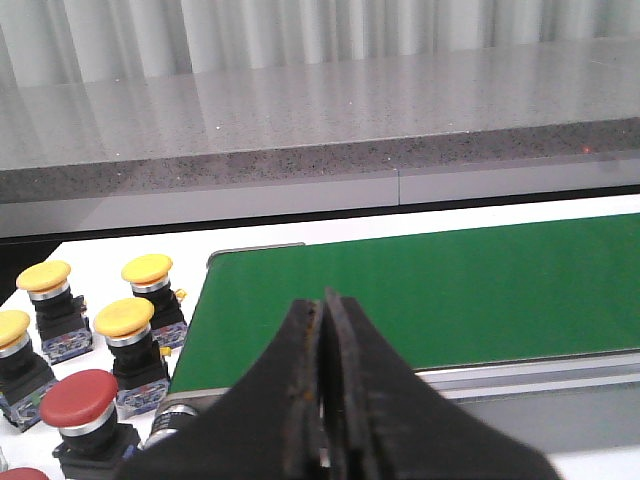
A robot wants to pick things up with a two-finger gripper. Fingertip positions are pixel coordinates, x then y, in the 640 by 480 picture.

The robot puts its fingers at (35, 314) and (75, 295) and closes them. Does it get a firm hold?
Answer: No

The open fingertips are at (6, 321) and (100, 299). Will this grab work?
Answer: Yes

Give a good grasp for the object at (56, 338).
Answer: [[13, 318], [94, 289]]

